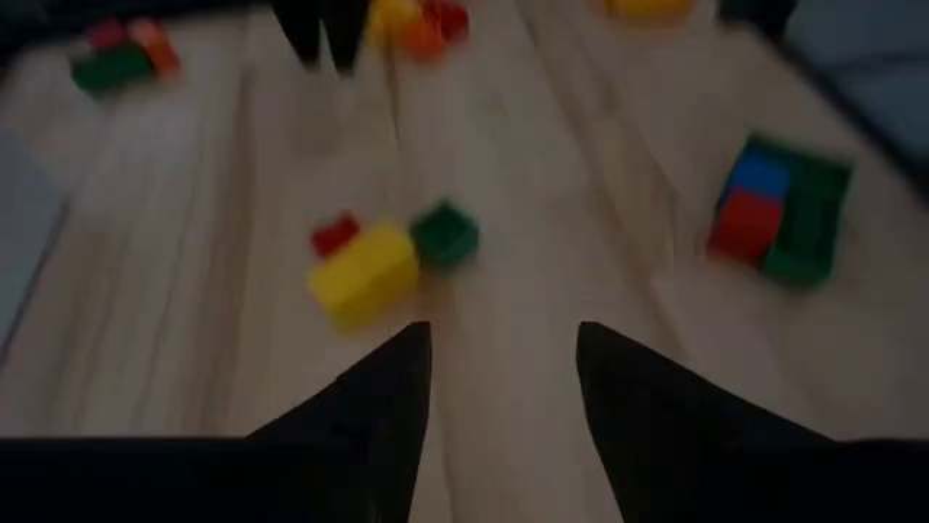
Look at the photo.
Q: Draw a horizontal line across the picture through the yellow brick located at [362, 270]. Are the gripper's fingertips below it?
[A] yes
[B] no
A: A
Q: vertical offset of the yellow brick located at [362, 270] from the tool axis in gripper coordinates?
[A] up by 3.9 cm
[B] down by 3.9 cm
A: B
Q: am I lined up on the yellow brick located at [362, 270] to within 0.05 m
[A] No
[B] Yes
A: A
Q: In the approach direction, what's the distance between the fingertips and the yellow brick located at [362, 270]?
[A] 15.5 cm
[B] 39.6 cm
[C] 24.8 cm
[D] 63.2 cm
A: A
